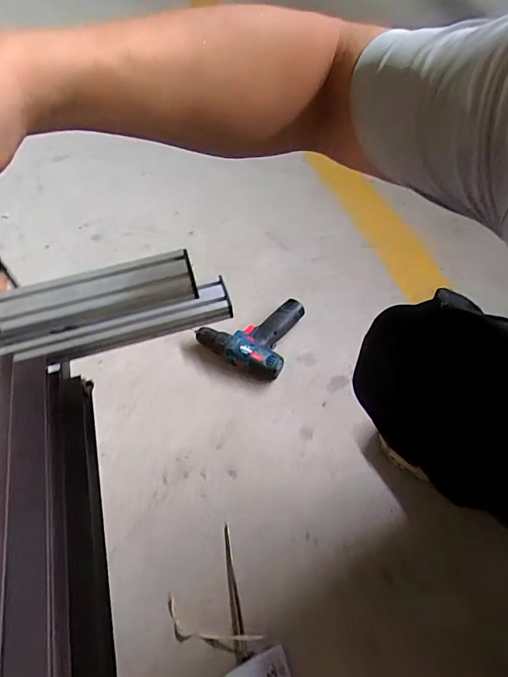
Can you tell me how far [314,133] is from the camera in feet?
1.131

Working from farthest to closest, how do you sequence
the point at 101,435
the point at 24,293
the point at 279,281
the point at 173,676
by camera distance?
the point at 279,281
the point at 101,435
the point at 173,676
the point at 24,293

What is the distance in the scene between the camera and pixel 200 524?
0.715 m

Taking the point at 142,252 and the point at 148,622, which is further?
the point at 142,252

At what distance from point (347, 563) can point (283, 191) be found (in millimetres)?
771

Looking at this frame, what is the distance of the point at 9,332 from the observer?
398 millimetres

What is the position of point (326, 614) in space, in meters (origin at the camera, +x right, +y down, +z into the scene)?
(0.112, 0.424, 0.663)

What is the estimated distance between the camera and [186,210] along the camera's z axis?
1.012 m

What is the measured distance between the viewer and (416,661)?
63.6cm

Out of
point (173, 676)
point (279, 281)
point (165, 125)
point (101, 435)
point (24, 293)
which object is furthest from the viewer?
point (279, 281)

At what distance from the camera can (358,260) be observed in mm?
990

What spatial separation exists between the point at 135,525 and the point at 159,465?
10.3 cm

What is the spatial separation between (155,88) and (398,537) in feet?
2.295

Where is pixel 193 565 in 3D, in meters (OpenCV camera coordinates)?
(-0.097, 0.360, 0.685)

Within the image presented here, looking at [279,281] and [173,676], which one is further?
[279,281]

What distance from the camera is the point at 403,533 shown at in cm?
69.3

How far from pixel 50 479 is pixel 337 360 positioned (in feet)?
1.877

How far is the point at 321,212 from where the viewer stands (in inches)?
41.64

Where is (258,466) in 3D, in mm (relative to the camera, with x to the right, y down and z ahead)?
(7, 223, 750)

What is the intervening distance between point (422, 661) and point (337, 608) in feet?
0.448

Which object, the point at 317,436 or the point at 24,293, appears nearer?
the point at 24,293

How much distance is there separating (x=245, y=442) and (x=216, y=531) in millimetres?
155

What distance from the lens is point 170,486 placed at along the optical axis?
2.446ft
